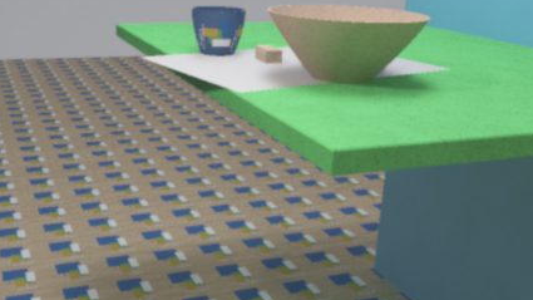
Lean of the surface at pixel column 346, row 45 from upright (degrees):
36
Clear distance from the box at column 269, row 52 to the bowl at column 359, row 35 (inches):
2.2
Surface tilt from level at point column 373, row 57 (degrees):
51
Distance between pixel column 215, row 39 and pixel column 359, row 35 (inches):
12.9
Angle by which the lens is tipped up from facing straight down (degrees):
73
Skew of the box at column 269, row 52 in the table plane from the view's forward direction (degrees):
21
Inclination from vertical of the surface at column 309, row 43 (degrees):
37
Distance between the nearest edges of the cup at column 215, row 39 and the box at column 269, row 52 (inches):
1.4
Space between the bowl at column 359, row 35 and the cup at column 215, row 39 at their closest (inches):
4.1
